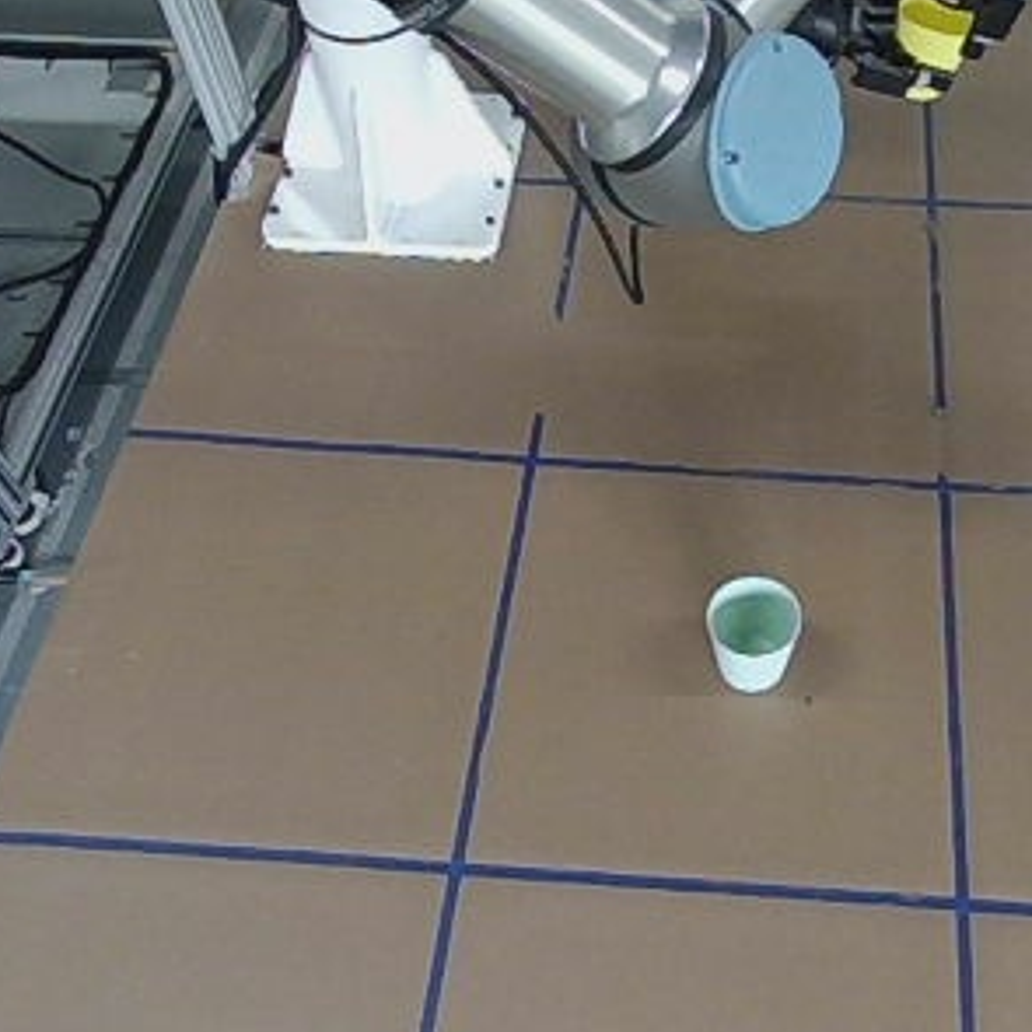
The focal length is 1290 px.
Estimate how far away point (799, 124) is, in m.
0.801
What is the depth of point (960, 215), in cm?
145.1
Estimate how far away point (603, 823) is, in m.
1.044
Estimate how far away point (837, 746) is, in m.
1.083
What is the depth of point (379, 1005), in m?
0.962
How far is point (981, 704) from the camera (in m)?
1.103
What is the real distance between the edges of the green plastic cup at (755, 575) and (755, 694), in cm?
10.2
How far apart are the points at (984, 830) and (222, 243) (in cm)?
100.9
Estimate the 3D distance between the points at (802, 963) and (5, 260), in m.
2.156
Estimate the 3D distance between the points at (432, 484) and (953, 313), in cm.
57.0
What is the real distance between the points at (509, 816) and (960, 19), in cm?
82.8
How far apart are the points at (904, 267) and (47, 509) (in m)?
1.583
